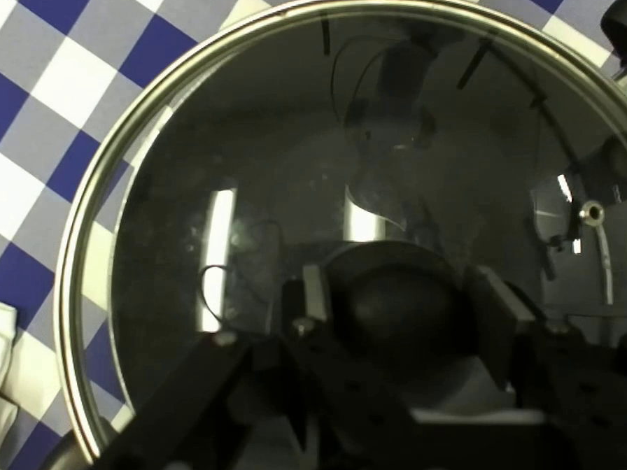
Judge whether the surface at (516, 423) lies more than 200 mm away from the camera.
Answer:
No.
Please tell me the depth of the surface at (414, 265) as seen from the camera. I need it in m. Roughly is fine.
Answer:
Roughly 0.16 m.
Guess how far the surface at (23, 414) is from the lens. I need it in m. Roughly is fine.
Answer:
Roughly 0.34 m.
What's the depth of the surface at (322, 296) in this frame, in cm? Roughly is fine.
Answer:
Roughly 14 cm.
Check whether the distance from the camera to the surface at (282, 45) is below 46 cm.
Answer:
Yes.
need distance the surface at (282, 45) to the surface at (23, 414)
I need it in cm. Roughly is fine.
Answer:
Roughly 30 cm.
